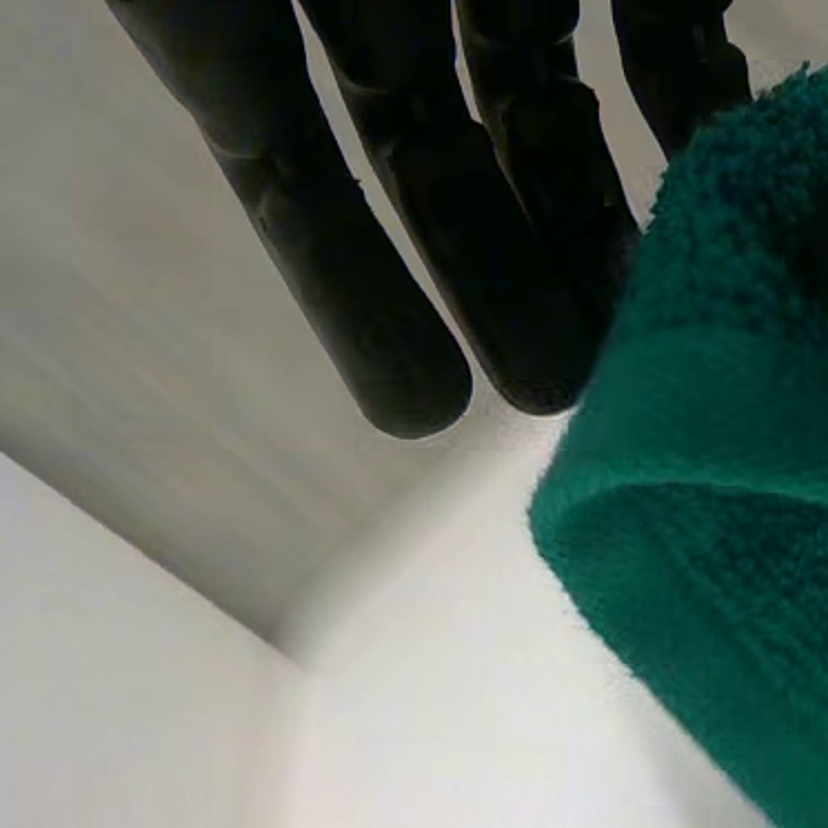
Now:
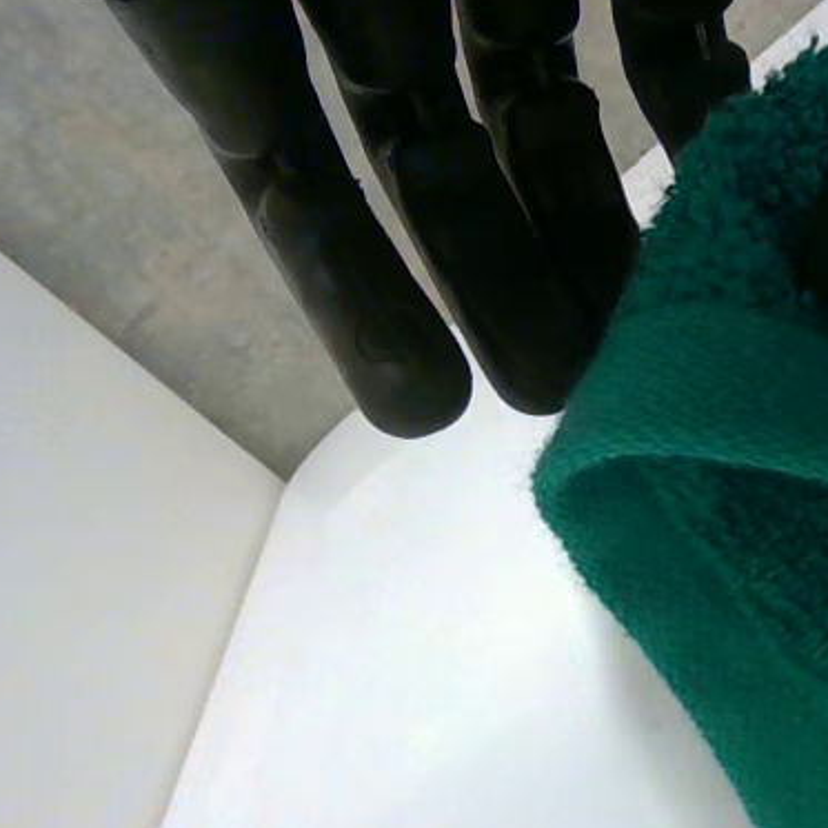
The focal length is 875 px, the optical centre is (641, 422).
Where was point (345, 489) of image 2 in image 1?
[365, 668]
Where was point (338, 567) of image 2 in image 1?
[379, 744]
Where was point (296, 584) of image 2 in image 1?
[337, 761]
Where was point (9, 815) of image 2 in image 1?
out of view
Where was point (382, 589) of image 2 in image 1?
[433, 764]
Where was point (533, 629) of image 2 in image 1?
[586, 793]
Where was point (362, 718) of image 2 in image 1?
out of view
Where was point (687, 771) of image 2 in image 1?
out of view
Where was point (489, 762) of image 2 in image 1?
out of view
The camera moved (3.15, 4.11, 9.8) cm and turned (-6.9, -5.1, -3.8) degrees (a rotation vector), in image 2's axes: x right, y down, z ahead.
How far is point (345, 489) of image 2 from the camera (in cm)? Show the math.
Same point in image 1: (365, 668)
Lens distortion: small
Corrected for the turn = (365, 668) rotated by (6.9, 5.1, 3.8) degrees = (443, 538)
Disparity in x = 443 − 345 = 98 px
Pixels from centre = 443 − 641 = -198 px
Depth = (focal length × move right − pixels from centre × move ahead) ÷ disparity = (875 × 3.15 − (-198) × 9.8) ÷ 98 = (2756.25 − (-1940.4)) ÷ 98 = 4696.65 ÷ 98 = 47.9 cm
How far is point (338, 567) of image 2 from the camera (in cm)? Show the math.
Same point in image 1: (379, 744)
Lens distortion: small
Corrected for the turn = (379, 744) rotated by (6.9, 5.1, 3.8) degrees = (453, 609)
Disparity in x = 453 − 338 = 115 px
Pixels from centre = 453 − 641 = -188 px
Depth = (focal length × move right − pixels from centre × move ahead) ÷ disparity = (875 × 3.15 − (-188) × 9.8) ÷ 115 = (2756.25 − (-1842.4)) ÷ 115 = 4598.65 ÷ 115 = 40.0 cm
